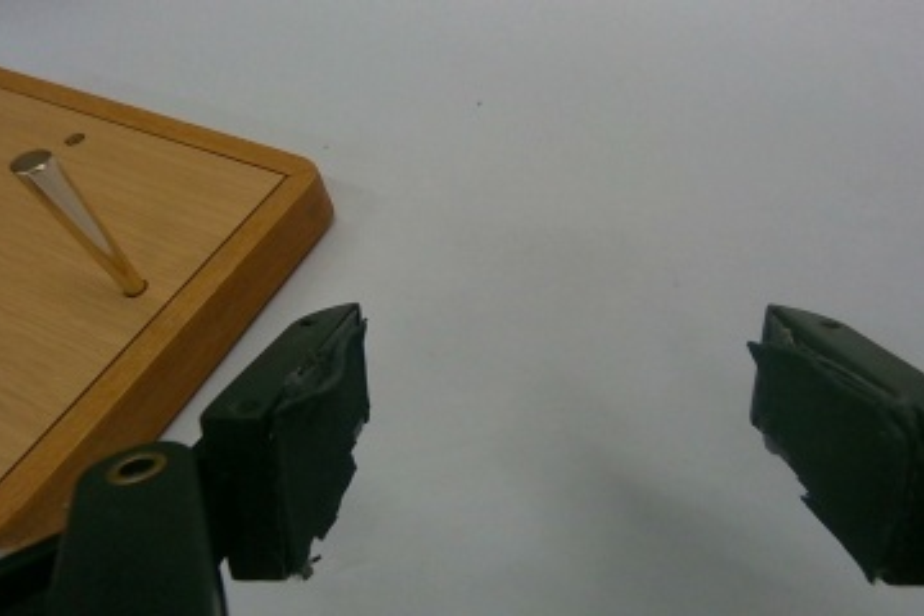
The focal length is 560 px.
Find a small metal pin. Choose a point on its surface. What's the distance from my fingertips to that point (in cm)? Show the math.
Where the fingertips would meet: pixel (556, 340), depth ≈ 11.2 cm
Small metal pin: pixel (34, 165), depth ≈ 11.4 cm
Ahead = object depth − fingertip depth = 11.4 − 11.2 = 0.2 cm
Right of the fingertips ≈ -10.7 cm
Down from the fingertips ≈ -3.6 cm
Straight-line distance = √(ahead² + right² + down²) = √(0.2² + (-10.7)² + (-3.6)²) = 11.3 cm
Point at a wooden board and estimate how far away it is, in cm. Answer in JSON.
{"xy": [91, 360], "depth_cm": 13.3}
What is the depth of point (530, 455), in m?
0.138
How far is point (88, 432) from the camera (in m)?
0.123
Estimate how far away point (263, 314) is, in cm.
16.6
